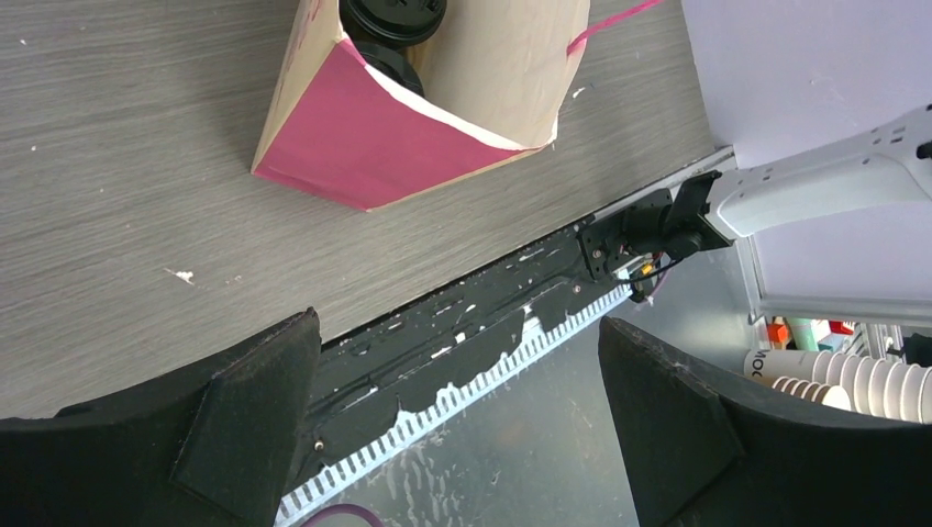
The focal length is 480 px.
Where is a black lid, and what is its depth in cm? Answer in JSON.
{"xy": [389, 59], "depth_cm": 34.1}
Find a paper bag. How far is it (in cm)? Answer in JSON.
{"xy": [364, 143], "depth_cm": 26.1}
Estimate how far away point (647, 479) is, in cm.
11.0
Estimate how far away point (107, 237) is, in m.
0.35
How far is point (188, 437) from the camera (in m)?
0.08
